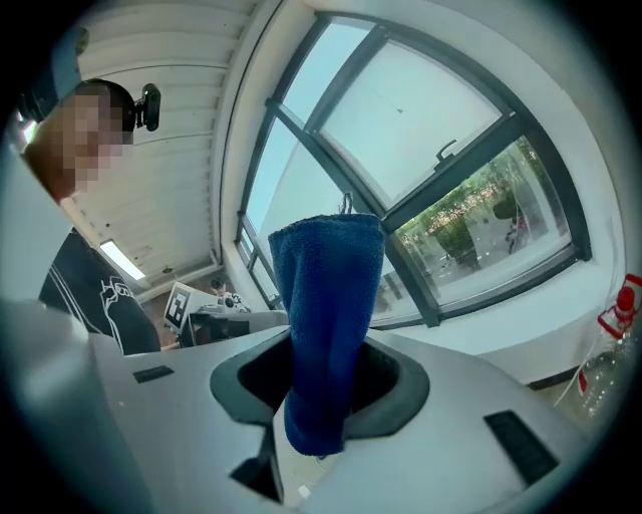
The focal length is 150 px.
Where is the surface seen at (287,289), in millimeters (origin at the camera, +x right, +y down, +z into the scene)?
(-19, 20, 85)

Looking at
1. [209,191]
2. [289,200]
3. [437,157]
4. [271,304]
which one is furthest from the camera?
[271,304]

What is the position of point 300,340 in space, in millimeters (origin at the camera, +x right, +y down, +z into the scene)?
(-11, 45, 74)

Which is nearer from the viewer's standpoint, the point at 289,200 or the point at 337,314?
the point at 337,314

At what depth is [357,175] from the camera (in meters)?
0.842

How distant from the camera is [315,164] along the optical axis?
3.392 feet

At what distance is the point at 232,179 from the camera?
5.386 ft

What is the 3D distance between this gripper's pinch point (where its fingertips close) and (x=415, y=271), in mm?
900

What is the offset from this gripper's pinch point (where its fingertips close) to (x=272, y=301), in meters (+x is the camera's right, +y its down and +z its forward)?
(-0.917, 0.824, 2.648)

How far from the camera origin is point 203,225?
2.353 meters

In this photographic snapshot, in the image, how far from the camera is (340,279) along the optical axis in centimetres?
7.2

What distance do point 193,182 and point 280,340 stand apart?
96.76 inches

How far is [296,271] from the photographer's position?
0.259 feet

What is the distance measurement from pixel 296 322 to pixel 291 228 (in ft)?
0.164

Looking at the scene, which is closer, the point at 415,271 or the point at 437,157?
the point at 437,157

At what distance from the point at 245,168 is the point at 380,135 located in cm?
164.4

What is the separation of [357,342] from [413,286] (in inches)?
34.82

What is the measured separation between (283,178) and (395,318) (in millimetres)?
1574

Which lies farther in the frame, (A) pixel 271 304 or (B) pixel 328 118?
(A) pixel 271 304

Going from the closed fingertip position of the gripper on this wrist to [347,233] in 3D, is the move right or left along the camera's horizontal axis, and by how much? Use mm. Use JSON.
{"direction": "right", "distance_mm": 20}

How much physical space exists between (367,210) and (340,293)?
2.739ft

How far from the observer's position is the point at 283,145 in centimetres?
117.4

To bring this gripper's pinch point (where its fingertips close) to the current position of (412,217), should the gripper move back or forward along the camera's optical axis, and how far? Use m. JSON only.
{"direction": "forward", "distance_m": 0.602}

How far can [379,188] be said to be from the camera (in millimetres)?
810

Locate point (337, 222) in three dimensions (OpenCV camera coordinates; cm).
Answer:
(0.8, -1.7, 7.5)

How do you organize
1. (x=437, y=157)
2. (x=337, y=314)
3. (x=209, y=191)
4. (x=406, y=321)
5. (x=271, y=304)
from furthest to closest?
(x=271, y=304) > (x=209, y=191) > (x=406, y=321) > (x=437, y=157) > (x=337, y=314)

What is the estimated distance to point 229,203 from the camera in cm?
198.0
